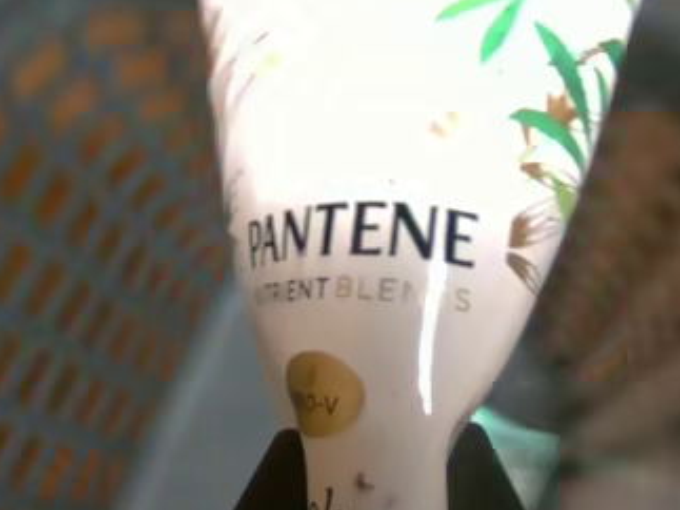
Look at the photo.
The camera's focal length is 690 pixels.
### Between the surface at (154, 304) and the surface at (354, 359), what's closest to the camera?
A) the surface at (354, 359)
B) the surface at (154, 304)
A

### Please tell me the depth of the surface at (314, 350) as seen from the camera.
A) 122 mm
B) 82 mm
B

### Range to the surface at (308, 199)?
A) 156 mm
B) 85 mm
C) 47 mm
B

